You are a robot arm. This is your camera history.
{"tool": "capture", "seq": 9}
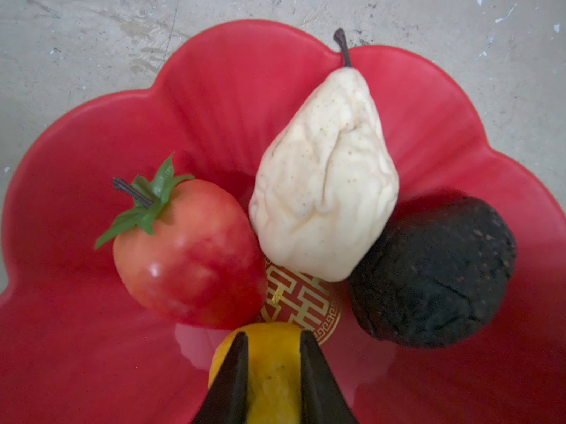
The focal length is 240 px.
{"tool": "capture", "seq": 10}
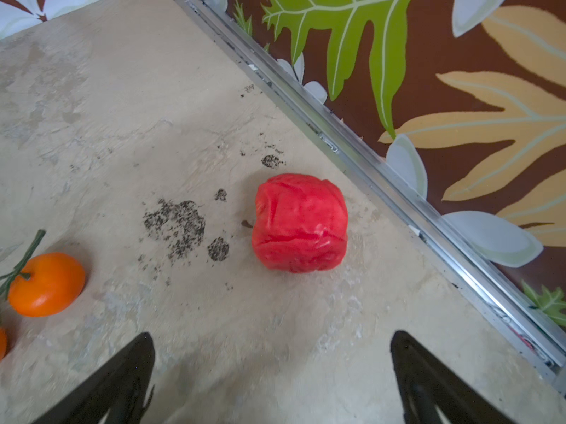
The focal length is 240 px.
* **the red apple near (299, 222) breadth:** 5.9 centimetres
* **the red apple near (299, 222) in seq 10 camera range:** 14.9 centimetres
